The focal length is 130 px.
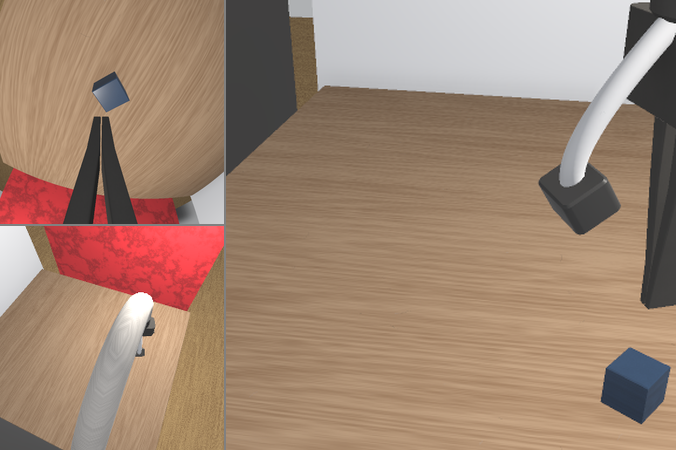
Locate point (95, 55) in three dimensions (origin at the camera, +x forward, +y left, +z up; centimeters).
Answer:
(14.7, 2.0, 7.2)

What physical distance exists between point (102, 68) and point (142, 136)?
0.459 feet

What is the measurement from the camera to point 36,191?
0.377 metres

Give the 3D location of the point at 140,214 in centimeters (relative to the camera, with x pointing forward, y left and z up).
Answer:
(48.8, -15.7, -53.3)

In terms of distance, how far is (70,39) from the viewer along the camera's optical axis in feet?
0.437

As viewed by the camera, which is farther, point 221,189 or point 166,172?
point 221,189

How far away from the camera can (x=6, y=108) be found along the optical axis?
0.574ft

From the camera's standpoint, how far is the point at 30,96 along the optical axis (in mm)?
168

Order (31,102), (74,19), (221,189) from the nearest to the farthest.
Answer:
(74,19), (31,102), (221,189)

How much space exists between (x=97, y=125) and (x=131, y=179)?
0.998 feet

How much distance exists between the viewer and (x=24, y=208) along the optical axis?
11.42 inches

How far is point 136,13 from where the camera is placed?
0.393 feet

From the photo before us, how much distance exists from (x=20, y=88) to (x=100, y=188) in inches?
13.30

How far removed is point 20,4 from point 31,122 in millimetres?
199

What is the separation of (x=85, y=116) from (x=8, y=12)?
210 millimetres

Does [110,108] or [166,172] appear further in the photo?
[166,172]

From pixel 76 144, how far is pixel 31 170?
0.654 ft

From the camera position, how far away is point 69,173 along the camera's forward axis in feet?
0.921

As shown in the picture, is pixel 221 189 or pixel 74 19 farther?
pixel 221 189

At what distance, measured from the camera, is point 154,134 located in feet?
0.731

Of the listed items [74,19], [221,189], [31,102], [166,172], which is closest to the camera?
[74,19]

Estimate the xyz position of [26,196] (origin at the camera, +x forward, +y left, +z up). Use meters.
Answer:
(0.333, 0.335, -0.338)

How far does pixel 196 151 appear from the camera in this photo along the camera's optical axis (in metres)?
0.269
